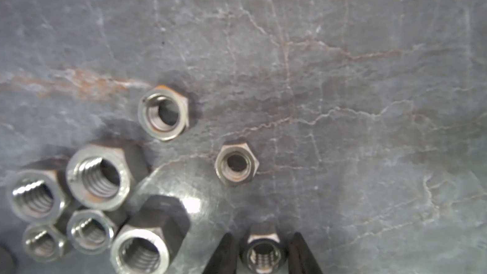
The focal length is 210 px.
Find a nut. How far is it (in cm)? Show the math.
Location: (163, 111)
Edges: (140, 100), (188, 127)
Span in the image = sqrt((188 - 140)**2 + (127 - 100)**2) = 55 px
Real span ~ 2.1 cm
Depth = focal length * real span / span in the image = 210 * 2.1 / 55 = 8.0 cm
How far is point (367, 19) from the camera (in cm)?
8.1
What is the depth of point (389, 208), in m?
0.094
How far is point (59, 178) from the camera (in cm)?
8.2
